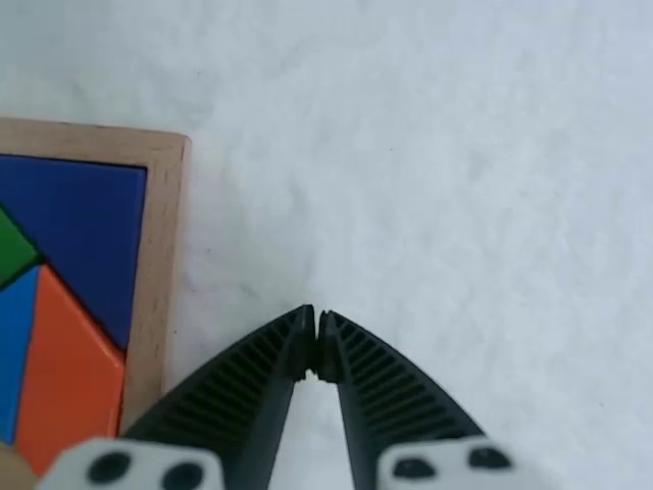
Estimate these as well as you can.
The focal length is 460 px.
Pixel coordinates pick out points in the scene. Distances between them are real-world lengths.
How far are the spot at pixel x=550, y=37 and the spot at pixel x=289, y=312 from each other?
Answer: ~11.2 cm
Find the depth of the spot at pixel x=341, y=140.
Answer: ~13.4 cm
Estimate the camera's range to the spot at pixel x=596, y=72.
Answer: ~14.0 cm
